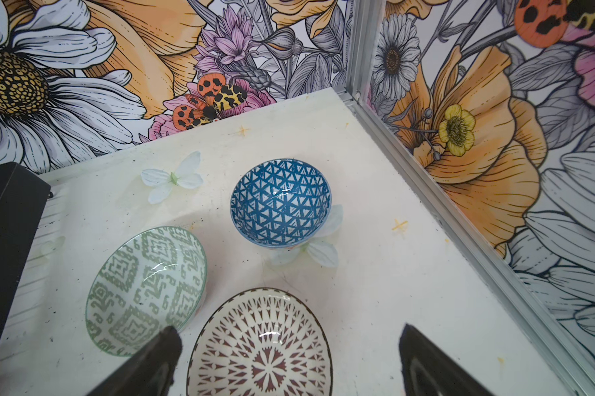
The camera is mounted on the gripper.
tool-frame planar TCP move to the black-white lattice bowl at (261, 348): 28 mm to the left, then 127 mm down
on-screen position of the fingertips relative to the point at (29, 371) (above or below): Above
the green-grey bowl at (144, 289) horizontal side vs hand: Left
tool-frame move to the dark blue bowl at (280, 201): 13 mm to the left, then 42 mm down, then 217 mm forward
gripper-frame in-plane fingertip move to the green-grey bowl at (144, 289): 174 mm to the left, then 113 mm down
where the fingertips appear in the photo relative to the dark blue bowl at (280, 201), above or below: Below
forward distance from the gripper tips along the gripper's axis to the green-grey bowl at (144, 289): 135 mm
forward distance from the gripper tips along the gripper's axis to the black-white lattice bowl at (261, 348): 77 mm
